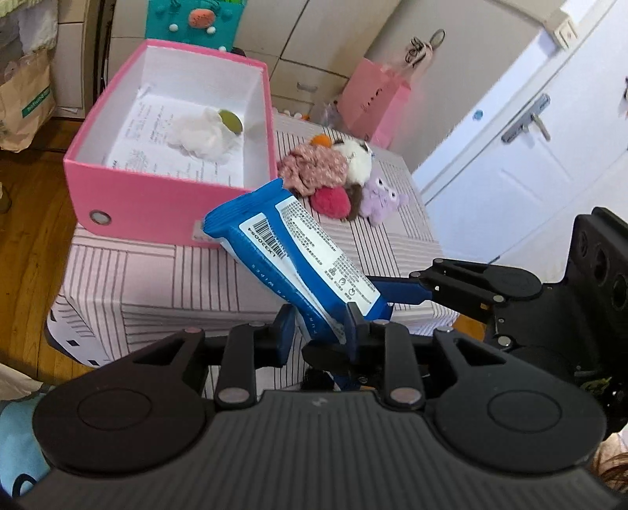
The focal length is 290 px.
Depth comparison of pixel column 276, row 191 and pixel column 126, row 78: the farther is pixel column 126, row 78.
Depth comparison of pixel column 106, row 125 and pixel column 180, row 469: the farther is pixel column 106, row 125.
Depth comparison of pixel column 273, row 35 and pixel column 479, row 87: the farther is pixel column 273, row 35.
The distance from the camera to pixel column 310, row 86 is 47.2 inches.
Going straight from pixel column 479, row 87 to pixel column 310, row 86 covers 31.3 inches.
